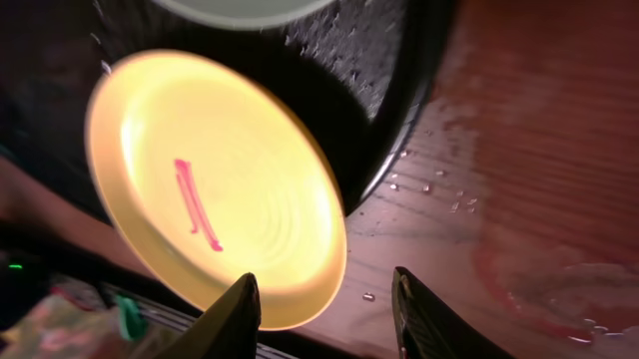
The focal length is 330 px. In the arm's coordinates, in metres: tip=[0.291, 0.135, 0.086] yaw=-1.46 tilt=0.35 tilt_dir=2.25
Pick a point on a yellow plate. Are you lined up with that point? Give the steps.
Yellow plate: at (216, 189)
Going straight down, the gripper lands at: (371, 144)
Gap right in the image ≈ -0.098 m
Gap up in the image ≈ -0.046 m
Image right, in the arm's axes = (cos(yaw), sin(yaw)) = (cos(-1.46), sin(-1.46)) = (0.111, -0.994)
Image up, in the arm's axes = (-sin(yaw), cos(yaw)) = (0.994, 0.111)
Move = gap right × image right + gap up × image up = -0.098 × (0.111, -0.994) + (-0.046) × (0.994, 0.111) = (-0.057, 0.092) m
Goal = tip + move = (0.291, 0.135) + (-0.057, 0.092) = (0.234, 0.227) m
Distance to move = √((-0.057)² + 0.092²) = 0.108 m
Lined up (within 0.02 m)? 0.108 ≥ 0.02, so no
